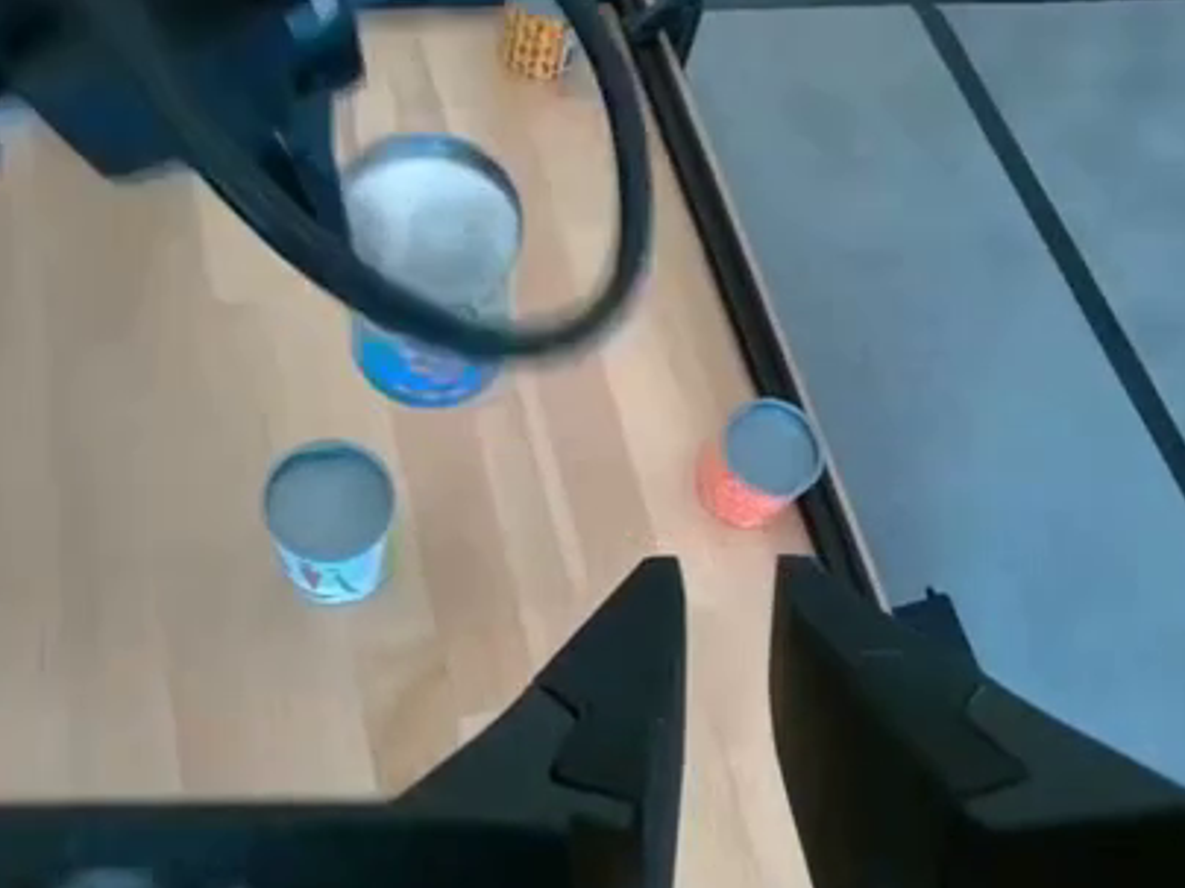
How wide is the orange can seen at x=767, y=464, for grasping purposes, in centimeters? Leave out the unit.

8.1

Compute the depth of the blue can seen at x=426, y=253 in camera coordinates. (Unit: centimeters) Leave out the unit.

33.0

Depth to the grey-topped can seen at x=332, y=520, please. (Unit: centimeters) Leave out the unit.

47.2

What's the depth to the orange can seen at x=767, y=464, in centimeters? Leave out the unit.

56.6

